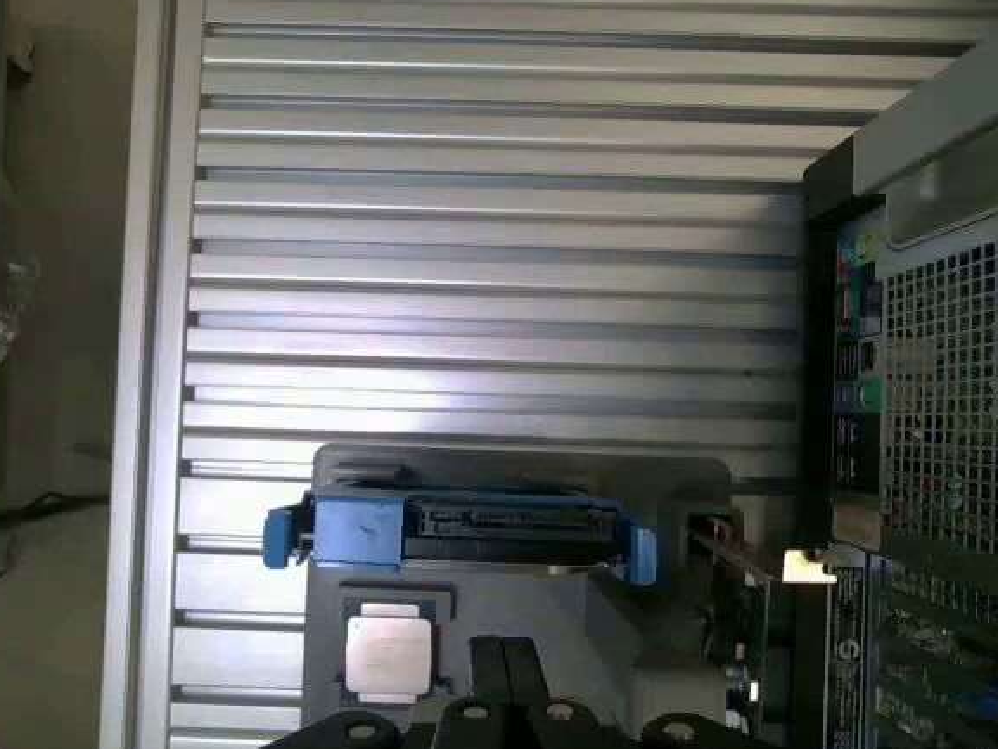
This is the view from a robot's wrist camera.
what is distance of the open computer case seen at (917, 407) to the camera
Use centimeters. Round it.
Roughly 28 centimeters

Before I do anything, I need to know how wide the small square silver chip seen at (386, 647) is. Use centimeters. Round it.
Roughly 4 centimeters

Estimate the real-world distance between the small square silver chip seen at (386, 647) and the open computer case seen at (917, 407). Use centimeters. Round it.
Roughly 26 centimeters

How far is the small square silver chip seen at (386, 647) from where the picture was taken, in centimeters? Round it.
Roughly 33 centimeters

